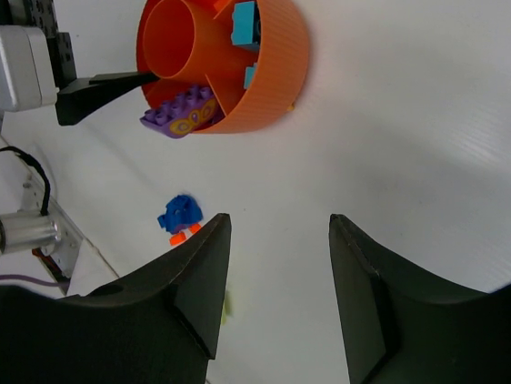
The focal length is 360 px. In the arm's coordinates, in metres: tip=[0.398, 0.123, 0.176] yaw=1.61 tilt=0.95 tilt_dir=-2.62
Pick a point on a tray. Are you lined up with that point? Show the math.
Tray: at (279, 48)
Going straight down, the gripper lands at: (399, 185)
Error right in the picture ≈ -0.077 m
Error up in the picture ≈ 0.111 m
Picture right, in the arm's axes = (cos(yaw), sin(yaw)) = (cos(1.61), sin(1.61)) = (-0.039, 0.999)
Picture up, in the arm's axes = (-sin(yaw), cos(yaw)) = (-0.999, -0.039)
Move = error right * picture right + error up * picture up = -0.077 * (-0.039, 0.999) + 0.111 * (-0.999, -0.039) = (-0.108, -0.081) m
Goal = tip + move = (0.398, 0.123) + (-0.108, -0.081) = (0.290, 0.042) m
Length of the move = sqrt((-0.108)^2 + (-0.081)^2) = 0.135 m
Lined up (within 0.02 m)? 0.135 >= 0.02, so no
